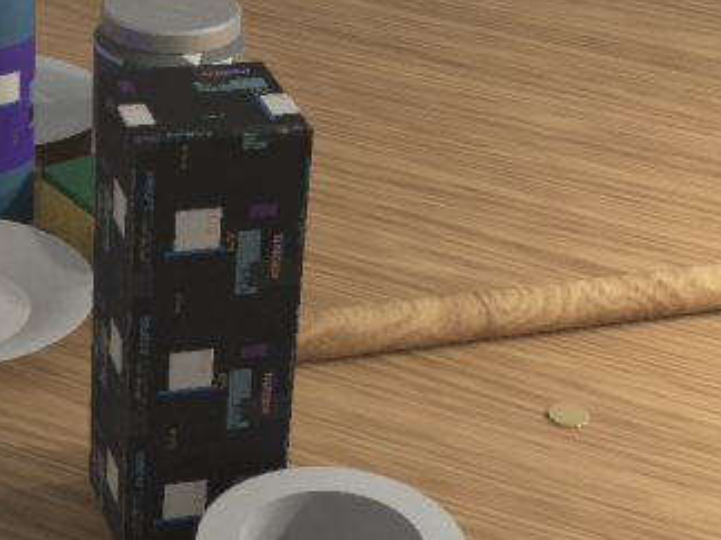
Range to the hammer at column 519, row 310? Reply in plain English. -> The hammer at column 519, row 310 has a depth from the camera of 1034 mm.
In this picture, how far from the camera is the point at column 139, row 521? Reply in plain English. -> Measured from the camera, the point at column 139, row 521 is 841 mm away.
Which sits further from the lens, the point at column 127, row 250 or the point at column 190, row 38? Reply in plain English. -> Between the point at column 190, row 38 and the point at column 127, row 250, the greater distance from the camera belongs to the point at column 190, row 38.
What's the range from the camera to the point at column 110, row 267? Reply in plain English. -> The point at column 110, row 267 sits 818 mm from the camera.
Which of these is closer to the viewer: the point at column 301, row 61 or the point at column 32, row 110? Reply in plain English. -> The point at column 301, row 61 and the point at column 32, row 110 differ in depth, and the closer of them is the point at column 32, row 110.
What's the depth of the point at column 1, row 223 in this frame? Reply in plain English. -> In this image, the depth of the point at column 1, row 223 is roughly 1076 mm.
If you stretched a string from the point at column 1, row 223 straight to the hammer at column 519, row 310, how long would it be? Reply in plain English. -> In the real scene, the point at column 1, row 223 and the hammer at column 519, row 310 are separated by 288 mm, point to point.
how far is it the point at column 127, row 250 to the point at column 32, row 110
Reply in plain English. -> The distance separating the point at column 127, row 250 and the point at column 32, row 110 is roughly 323 mm.
